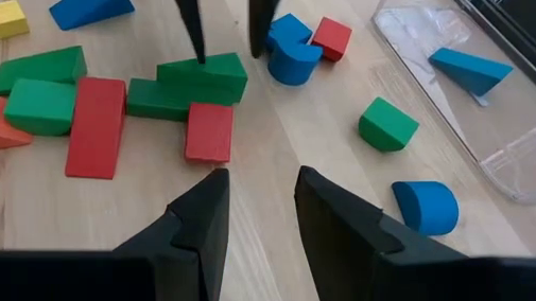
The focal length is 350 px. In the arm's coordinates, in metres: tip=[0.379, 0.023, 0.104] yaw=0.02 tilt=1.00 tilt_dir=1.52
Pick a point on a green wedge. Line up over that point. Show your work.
Green wedge: at (203, 76)
Where the gripper would land: (229, 268)
Gap right in the image ≈ -0.024 m
Gap up in the image ≈ 0.122 m
Image right, in the arm's axes = (cos(yaw), sin(yaw)) = (cos(0.02), sin(0.02)) = (1.000, 0.020)
Image up, in the arm's axes = (-sin(yaw), cos(yaw)) = (-0.020, 1.000)
Move = gap right · image right + gap up · image up = -0.024 · (1.000, 0.020) + 0.122 · (-0.020, 1.000) = (-0.026, 0.122) m
Goal = tip + move = (0.379, 0.023) + (-0.026, 0.122) = (0.353, 0.145) m
Distance to move = √((-0.026)² + 0.122²) = 0.125 m
Lined up already (within 0.02 m)? 0.125 ≥ 0.02, so no
